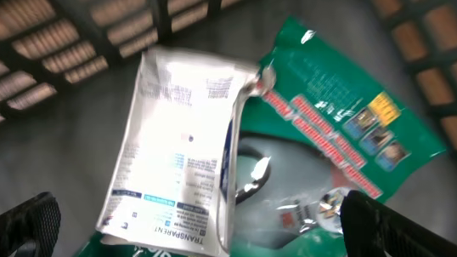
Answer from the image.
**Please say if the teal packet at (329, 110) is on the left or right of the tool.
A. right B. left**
A

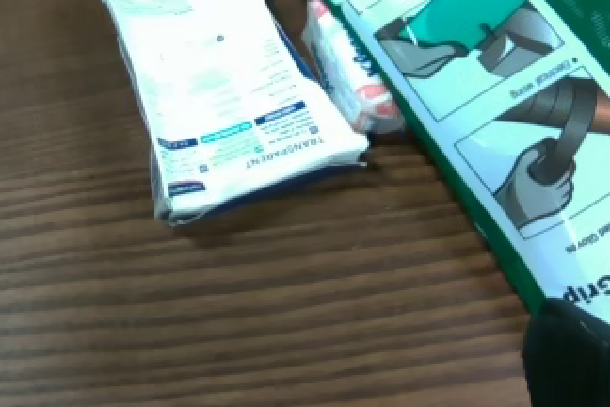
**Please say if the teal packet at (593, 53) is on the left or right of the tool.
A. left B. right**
B

